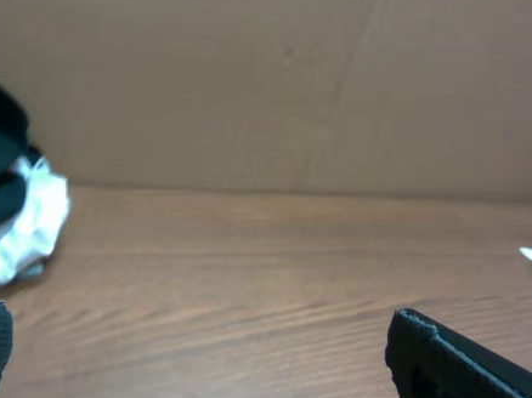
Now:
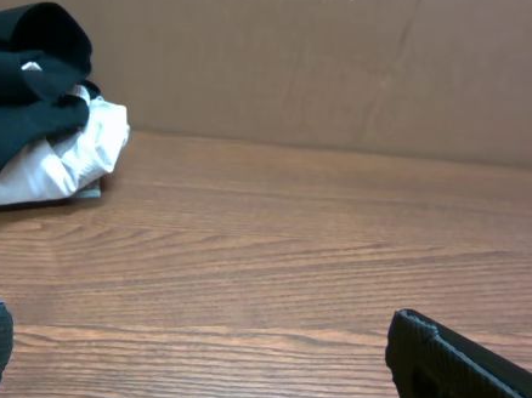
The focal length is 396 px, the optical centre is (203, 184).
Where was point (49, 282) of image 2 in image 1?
out of view
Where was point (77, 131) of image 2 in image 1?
[13, 215]
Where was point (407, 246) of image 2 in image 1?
[342, 303]
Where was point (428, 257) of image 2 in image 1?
[361, 314]
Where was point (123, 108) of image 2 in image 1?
[63, 180]
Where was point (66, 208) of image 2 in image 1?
[5, 290]
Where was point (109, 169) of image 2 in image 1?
[49, 249]
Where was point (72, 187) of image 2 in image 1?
[9, 274]
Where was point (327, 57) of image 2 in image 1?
[266, 112]
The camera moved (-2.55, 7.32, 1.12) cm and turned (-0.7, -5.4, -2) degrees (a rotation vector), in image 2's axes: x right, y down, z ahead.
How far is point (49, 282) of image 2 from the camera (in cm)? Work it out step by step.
Match in image 1: out of view, so can't triangulate
Estimated depth ≈ 32.3 cm
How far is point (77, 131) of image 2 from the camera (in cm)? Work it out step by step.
Match in image 1: (13, 215)
Lens distortion: small
Corrected for the turn = (13, 215) rotated by (0.7, 5.4, 2) degrees = (56, 203)
Parallax in y = 203 - 131 = 72 px
Pixels from centre = 203 - 184 = 19 px
Depth = (focal length · move down - pixels from centre · move ahead) / parallax = (396 · 7.32 - 19 · 1.12) / 72 = (2898.72 - 21.28) / 72 = 2877.44 / 72 = 40.0 cm
